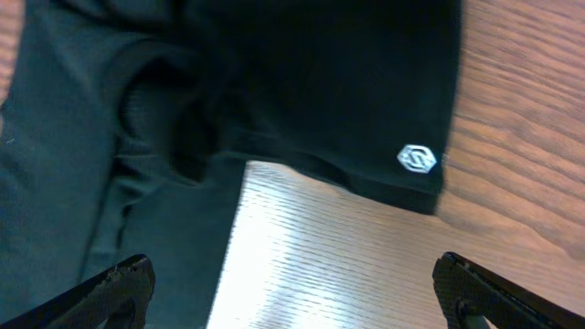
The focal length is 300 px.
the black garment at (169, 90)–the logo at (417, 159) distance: 14.1 cm
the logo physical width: 2.1 cm
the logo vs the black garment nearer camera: The black garment
